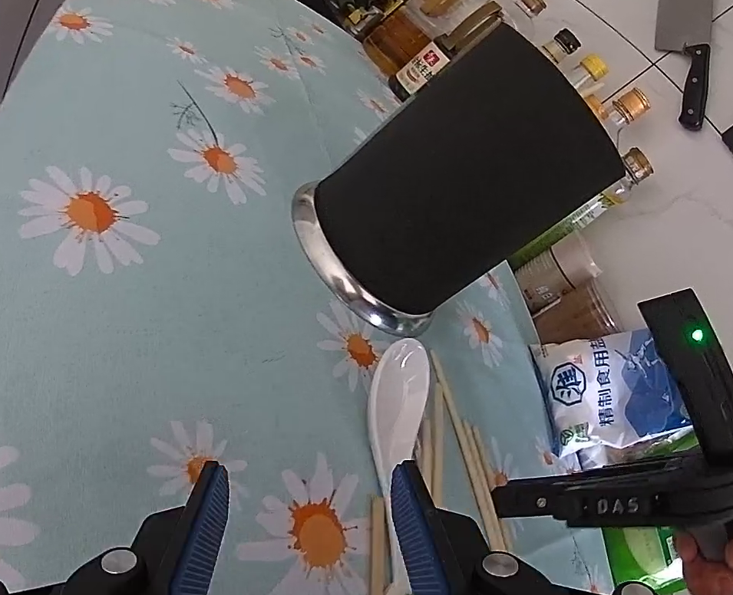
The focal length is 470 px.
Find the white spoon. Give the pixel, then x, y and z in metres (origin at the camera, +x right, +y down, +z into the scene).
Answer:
(396, 397), at (0.014, 0.045, 0.214)

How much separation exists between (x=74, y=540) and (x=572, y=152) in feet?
0.794

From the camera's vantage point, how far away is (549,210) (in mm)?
226

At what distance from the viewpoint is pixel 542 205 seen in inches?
8.69

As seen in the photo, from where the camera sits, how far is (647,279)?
0.444m

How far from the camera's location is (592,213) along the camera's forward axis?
46.2cm

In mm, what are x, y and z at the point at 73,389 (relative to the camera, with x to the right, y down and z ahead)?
(-93, 27, 128)

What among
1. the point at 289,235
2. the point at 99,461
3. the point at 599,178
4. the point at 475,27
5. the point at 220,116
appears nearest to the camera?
the point at 99,461

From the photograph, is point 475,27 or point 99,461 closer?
point 99,461

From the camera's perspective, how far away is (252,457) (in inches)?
6.42

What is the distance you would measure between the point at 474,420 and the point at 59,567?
9.79 inches

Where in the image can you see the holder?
(465, 190)

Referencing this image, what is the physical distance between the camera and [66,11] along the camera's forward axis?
233 millimetres

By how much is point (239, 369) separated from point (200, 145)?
140mm

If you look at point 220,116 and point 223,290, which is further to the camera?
point 220,116

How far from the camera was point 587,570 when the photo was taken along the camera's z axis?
30.4 centimetres

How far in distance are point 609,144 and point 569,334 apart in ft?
0.888

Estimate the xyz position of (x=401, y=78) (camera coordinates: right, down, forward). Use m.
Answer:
(0.055, -0.310, 0.620)

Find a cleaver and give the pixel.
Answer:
(688, 29)

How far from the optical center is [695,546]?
0.536ft
